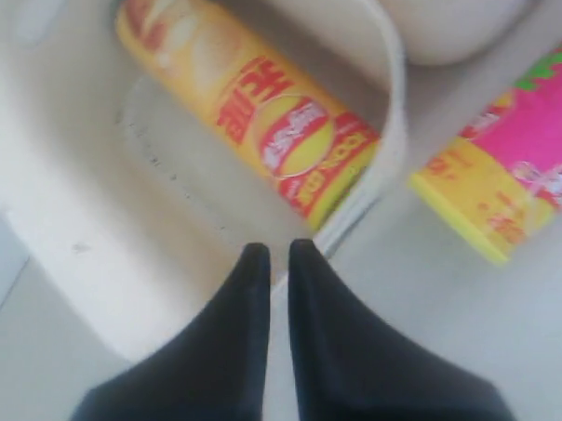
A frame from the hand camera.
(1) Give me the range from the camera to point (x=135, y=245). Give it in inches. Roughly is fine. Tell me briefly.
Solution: About 11 inches.
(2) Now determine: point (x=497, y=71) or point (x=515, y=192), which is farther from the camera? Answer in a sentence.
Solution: Point (x=497, y=71), it's more distant.
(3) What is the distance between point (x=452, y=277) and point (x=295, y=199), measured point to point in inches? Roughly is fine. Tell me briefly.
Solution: 5 inches or so.
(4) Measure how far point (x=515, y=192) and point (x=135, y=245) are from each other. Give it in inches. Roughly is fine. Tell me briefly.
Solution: Just about 9 inches.
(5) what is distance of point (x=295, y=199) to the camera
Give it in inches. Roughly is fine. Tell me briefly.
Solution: Close to 11 inches.
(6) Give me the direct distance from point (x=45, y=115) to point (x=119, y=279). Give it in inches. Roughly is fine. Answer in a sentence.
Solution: I get 6 inches.
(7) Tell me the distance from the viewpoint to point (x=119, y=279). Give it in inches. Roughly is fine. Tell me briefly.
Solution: 10 inches, roughly.
